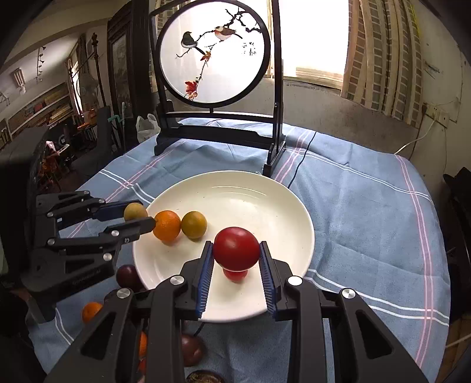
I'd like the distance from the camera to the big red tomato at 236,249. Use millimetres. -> around 107 mm
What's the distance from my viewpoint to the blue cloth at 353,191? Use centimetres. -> around 32.6 cm
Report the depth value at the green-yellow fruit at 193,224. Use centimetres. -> around 24.4 cm
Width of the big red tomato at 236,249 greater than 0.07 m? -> no
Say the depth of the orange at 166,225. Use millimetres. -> around 237 mm
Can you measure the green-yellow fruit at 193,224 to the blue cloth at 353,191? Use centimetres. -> around 32.2 cm
